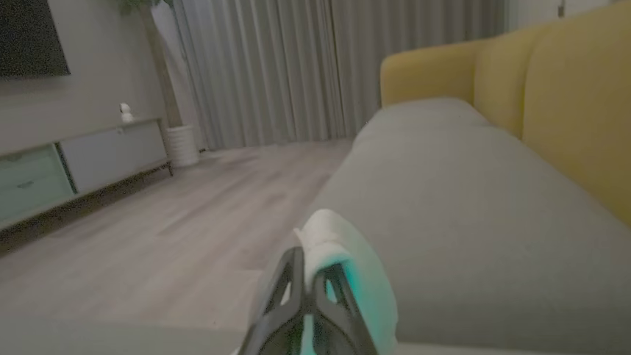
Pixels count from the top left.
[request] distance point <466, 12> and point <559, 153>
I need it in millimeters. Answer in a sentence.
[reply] The straight-line distance between point <466, 12> and point <559, 153> is 2529 mm.
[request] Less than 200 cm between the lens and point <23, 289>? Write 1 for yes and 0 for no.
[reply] 1
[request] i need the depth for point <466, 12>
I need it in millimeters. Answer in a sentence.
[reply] Looking through the camera, point <466, 12> is about 3071 mm away.
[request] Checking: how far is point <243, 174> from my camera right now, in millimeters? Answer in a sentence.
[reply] From the lens, point <243, 174> is about 2675 mm away.
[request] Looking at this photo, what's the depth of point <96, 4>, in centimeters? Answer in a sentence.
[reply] From the viewpoint of this photo, point <96, 4> is 279.7 cm away.
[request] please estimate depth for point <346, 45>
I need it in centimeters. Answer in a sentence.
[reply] Seen from the camera, point <346, 45> lies at a depth of 335.0 cm.
